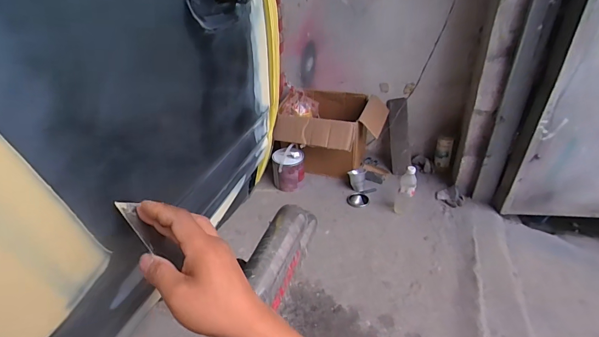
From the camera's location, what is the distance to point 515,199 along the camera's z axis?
1.521 meters

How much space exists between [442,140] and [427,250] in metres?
0.659

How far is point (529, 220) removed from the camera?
1.668 m

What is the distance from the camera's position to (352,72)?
6.116 feet

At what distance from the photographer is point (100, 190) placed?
11.53 inches

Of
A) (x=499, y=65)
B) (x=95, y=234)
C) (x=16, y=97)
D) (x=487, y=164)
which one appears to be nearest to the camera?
(x=16, y=97)

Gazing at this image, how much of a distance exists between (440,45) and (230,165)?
1.284 metres

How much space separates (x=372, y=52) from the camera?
179.8 cm

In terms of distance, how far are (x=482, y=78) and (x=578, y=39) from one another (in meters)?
0.322

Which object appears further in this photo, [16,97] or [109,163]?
[109,163]

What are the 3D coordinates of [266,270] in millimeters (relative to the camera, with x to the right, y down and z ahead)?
(-61, 185, 610)

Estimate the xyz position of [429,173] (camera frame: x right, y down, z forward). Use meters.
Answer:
(0.650, 0.029, 1.818)

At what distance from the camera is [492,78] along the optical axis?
1.403 metres

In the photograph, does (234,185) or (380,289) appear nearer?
(234,185)

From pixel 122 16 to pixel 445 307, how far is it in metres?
1.198

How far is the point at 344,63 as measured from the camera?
1829mm

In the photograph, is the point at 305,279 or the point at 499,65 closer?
the point at 305,279

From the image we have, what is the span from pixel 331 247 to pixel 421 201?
1.619ft

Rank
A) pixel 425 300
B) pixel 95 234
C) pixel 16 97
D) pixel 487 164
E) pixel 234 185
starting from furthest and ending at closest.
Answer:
pixel 487 164 → pixel 425 300 → pixel 234 185 → pixel 95 234 → pixel 16 97

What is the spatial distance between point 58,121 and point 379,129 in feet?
5.153

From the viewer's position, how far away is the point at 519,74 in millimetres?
1338

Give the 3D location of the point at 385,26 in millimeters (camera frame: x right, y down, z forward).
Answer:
(402, -675, 1716)

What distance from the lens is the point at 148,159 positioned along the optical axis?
0.351m
